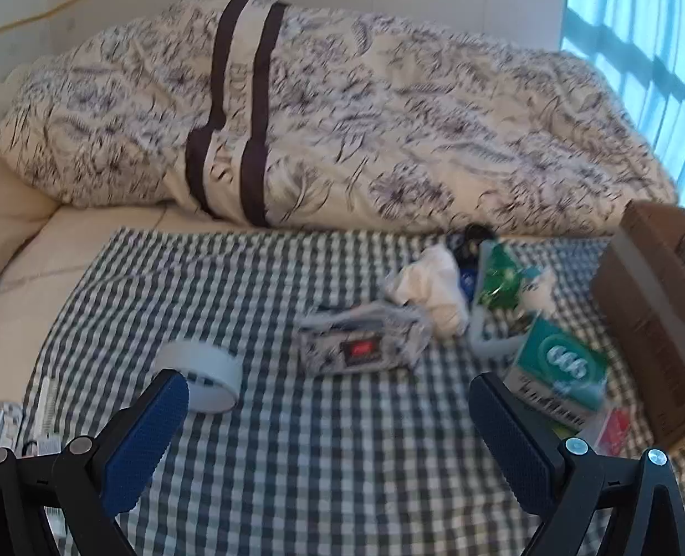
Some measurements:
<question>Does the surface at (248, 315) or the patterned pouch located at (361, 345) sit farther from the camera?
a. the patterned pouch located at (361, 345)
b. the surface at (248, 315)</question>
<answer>b.</answer>
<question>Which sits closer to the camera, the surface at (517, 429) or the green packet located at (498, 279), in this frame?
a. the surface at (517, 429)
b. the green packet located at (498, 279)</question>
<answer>a.</answer>
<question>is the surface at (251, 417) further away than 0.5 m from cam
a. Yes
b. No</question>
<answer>b.</answer>
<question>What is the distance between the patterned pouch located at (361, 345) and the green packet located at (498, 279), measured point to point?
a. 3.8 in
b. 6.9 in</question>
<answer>b.</answer>
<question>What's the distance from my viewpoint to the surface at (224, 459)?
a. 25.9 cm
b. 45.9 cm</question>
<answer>a.</answer>
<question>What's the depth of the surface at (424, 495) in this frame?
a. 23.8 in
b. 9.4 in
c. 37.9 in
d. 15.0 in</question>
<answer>b.</answer>
